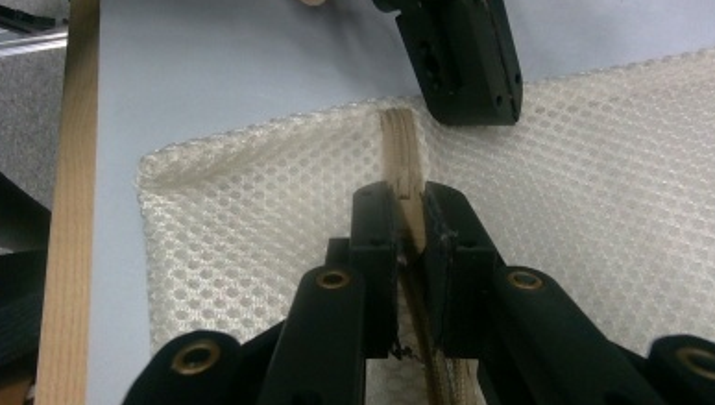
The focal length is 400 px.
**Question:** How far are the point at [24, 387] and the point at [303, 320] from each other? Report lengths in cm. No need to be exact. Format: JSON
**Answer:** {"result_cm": 21}

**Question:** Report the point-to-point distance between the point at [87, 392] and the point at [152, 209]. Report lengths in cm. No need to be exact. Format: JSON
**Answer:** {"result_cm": 5}

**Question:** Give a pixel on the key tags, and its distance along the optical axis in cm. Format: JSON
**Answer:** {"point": null, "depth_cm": null}

